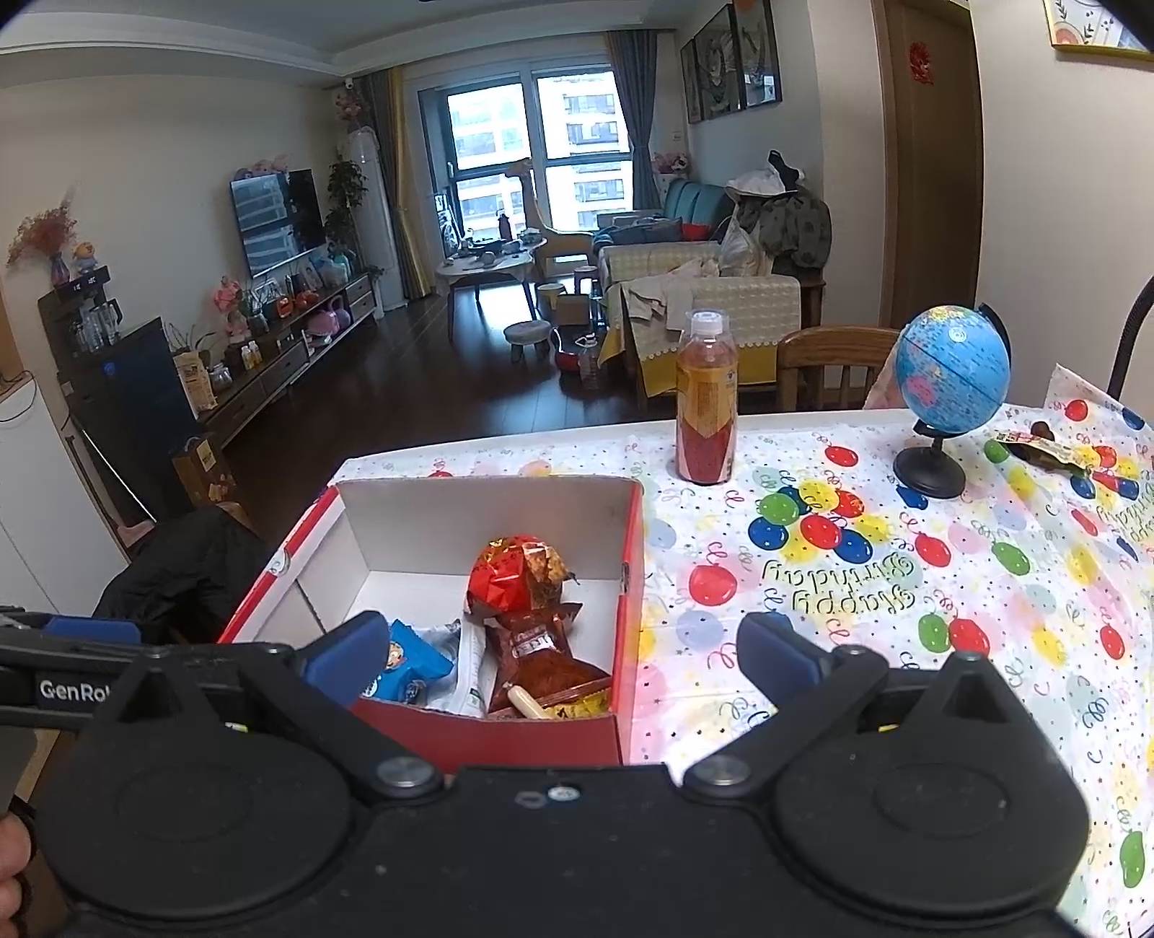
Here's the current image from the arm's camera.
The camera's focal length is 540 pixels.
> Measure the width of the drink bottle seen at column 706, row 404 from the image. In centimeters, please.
6.4 centimeters
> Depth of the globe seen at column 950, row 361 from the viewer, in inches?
16.6 inches
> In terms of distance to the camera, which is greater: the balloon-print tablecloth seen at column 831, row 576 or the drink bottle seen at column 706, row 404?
the drink bottle
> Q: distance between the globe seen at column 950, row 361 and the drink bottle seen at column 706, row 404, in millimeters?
264 millimeters
